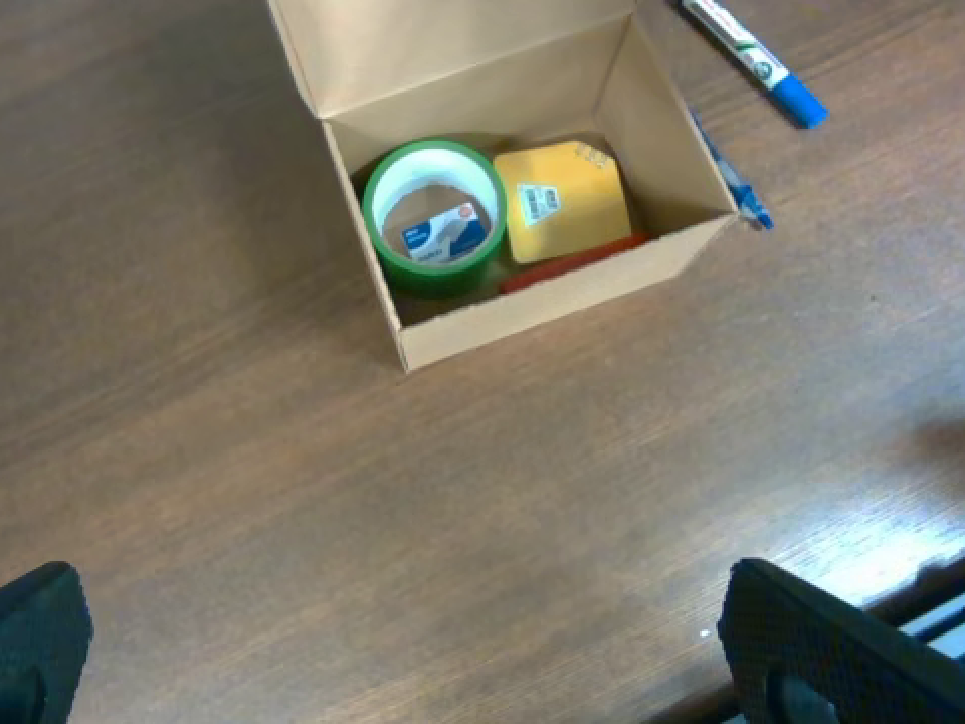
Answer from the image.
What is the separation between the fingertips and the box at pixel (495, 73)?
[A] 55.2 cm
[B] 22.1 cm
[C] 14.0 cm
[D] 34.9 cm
[D]
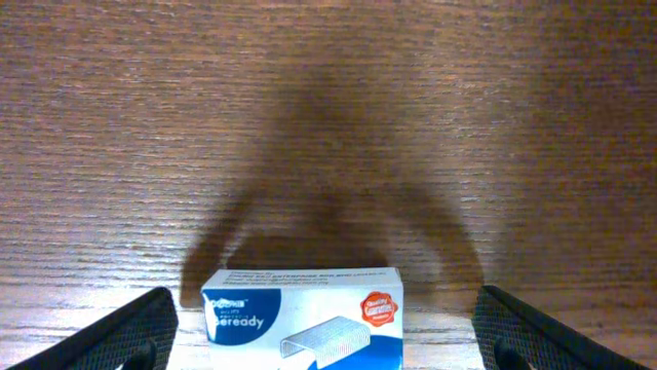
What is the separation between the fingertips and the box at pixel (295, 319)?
1.4 cm.
